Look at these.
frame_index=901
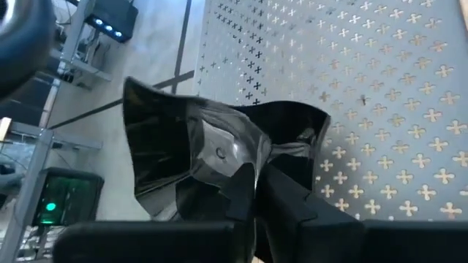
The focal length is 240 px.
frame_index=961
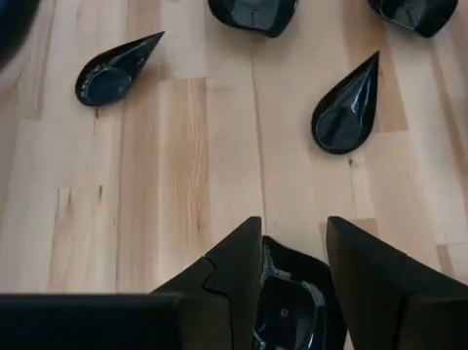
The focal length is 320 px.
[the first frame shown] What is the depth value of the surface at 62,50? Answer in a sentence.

The camera is separated from the surface at 62,50 by 8.9 ft.

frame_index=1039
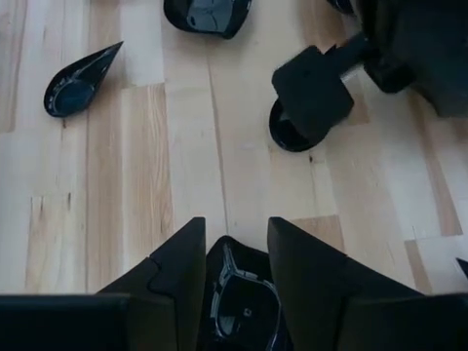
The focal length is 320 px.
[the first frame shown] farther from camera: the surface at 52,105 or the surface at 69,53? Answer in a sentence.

Of the surface at 52,105 and the surface at 69,53, the more distant from the viewpoint is the surface at 52,105.

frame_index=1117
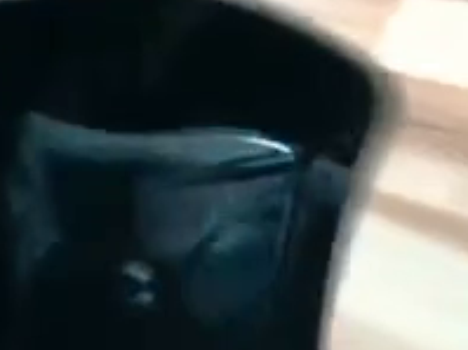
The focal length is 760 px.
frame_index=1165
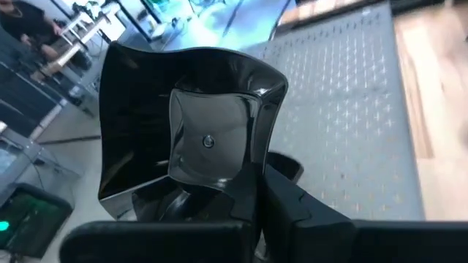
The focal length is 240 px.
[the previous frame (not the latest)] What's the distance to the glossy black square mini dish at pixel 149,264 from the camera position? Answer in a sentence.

The distance between the camera and the glossy black square mini dish at pixel 149,264 comes out to 0.4 ft.

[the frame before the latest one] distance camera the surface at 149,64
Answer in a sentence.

From the lens, the surface at 149,64 is about 0.4 ft away.

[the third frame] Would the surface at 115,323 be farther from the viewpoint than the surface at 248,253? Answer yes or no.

No

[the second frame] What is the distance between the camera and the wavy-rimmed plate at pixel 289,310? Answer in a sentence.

The photo places the wavy-rimmed plate at pixel 289,310 at a depth of 0.7 ft.

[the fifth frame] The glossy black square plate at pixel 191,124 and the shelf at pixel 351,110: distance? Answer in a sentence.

Measured point to point, the glossy black square plate at pixel 191,124 and the shelf at pixel 351,110 are 0.5 ft apart.

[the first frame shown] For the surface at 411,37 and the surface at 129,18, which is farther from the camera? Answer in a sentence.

Between the surface at 411,37 and the surface at 129,18, the one lying at greater depth is the surface at 129,18.

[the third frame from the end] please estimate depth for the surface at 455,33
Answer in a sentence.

From where the picture was taken, the surface at 455,33 is about 0.5 ft away.

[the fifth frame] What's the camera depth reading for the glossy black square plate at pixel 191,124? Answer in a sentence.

Along the camera's viewing axis, the glossy black square plate at pixel 191,124 is 0.4 ft out.

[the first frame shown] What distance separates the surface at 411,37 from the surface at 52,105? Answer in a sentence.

The distance from the surface at 411,37 to the surface at 52,105 is 16.5 ft.

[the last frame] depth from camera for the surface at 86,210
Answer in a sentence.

Measured from the camera, the surface at 86,210 is 7.0 ft away.

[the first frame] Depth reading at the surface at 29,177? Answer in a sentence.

The estimated depth of the surface at 29,177 from the camera is 7.1 ft.

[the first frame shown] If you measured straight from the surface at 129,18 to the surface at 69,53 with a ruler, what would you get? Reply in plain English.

Straight-line distance, the surface at 129,18 to the surface at 69,53: 2.9 ft.

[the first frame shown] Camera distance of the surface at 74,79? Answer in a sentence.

In camera coordinates, the surface at 74,79 has a depth of 11.0 ft.

